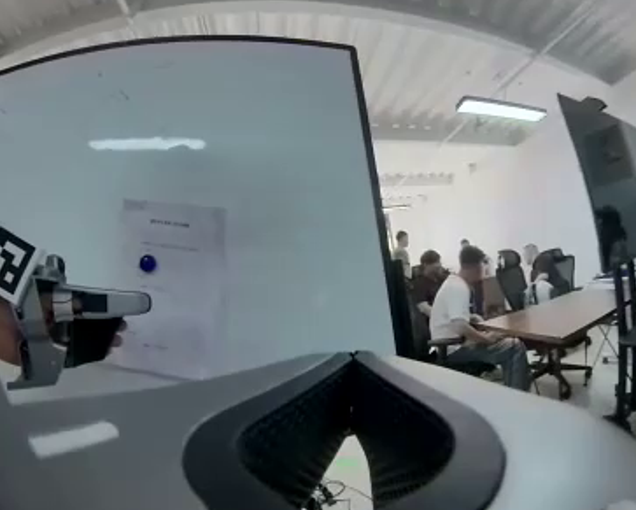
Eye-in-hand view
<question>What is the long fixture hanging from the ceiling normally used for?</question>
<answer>Lighting the room</answer>
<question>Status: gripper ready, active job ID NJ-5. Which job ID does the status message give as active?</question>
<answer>The active job ID is NJ-5.</answer>
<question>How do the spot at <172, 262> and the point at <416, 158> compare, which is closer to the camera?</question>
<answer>the spot at <172, 262></answer>
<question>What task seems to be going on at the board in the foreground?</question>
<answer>A sheet of paper seems to be getting put up on or taken down from a whiteboard.</answer>
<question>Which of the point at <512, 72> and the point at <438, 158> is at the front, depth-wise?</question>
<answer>the point at <512, 72></answer>
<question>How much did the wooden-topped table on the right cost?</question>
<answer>I can't tell the table's price from a photo.</answer>
